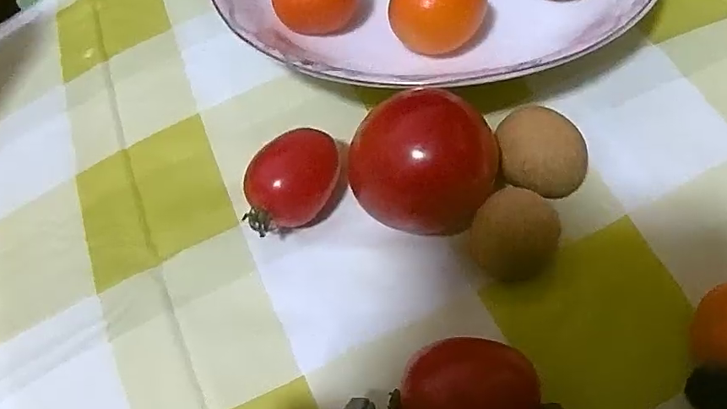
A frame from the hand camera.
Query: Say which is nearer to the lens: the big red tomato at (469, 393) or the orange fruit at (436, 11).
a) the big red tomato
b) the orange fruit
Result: a
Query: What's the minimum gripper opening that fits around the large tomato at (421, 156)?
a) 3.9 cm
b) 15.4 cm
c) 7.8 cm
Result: a
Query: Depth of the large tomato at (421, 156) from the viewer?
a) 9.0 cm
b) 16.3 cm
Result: b
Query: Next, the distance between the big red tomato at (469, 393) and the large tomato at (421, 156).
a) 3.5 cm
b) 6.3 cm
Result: b
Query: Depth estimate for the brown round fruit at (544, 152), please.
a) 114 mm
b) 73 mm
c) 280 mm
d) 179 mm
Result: d
